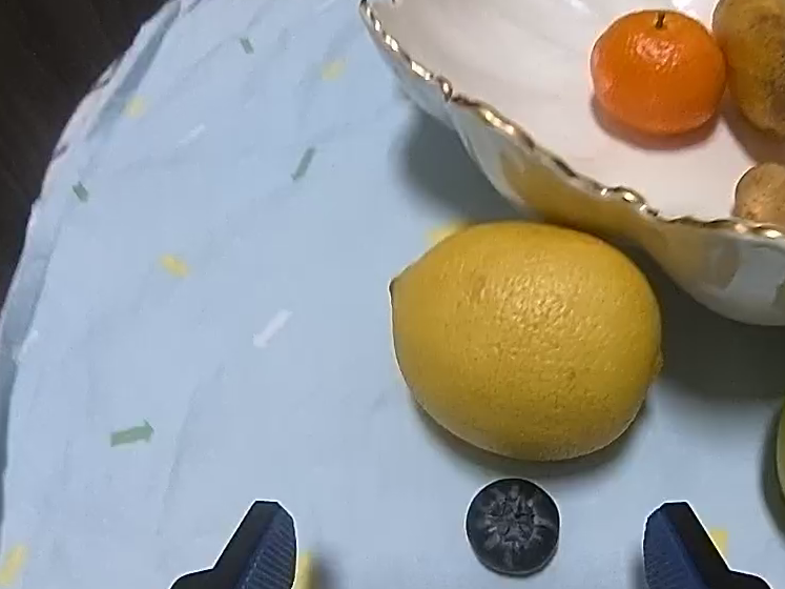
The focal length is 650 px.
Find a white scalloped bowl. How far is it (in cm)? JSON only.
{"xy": [495, 13], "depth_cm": 22.9}
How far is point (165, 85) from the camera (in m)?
0.264
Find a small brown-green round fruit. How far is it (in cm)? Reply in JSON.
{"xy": [776, 65], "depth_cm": 16.6}
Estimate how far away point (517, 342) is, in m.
0.123
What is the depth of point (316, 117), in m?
0.236
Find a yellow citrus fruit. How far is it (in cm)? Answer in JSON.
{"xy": [524, 330], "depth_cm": 12.3}
